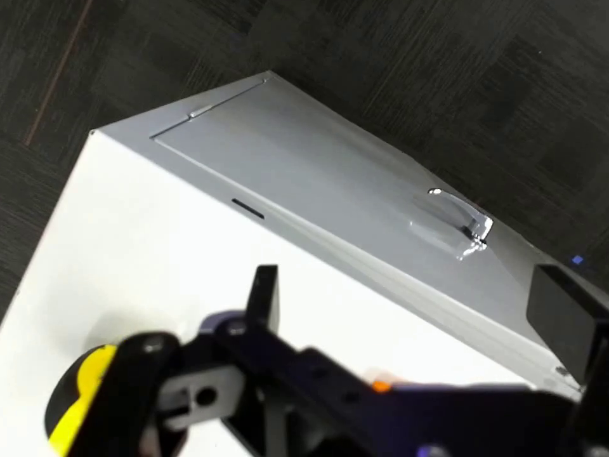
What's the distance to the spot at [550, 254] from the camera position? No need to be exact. 144 cm
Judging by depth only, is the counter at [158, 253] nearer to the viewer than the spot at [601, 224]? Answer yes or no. yes
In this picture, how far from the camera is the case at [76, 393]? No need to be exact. 30 cm
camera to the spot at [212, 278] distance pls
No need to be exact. 34 cm
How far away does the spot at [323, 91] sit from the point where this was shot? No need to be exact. 130 cm
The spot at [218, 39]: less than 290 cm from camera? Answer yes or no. yes
